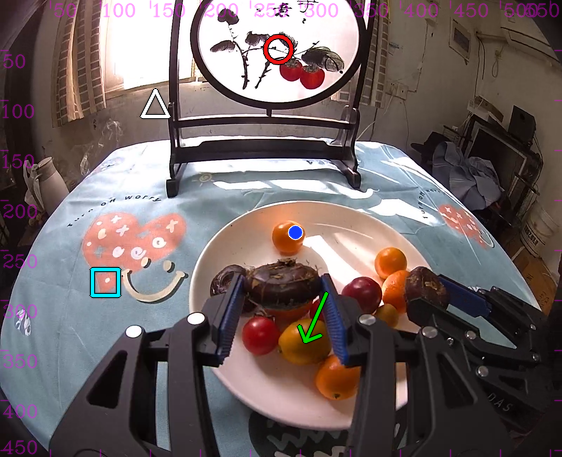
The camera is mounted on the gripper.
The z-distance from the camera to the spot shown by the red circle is 279 mm.
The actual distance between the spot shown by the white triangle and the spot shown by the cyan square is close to 919 mm.
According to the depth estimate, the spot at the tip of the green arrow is 137 mm from the camera.
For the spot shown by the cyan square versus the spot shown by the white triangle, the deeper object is the spot shown by the white triangle.
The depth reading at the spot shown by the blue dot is 236 mm.
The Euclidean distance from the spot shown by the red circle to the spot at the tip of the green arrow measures 403 mm.
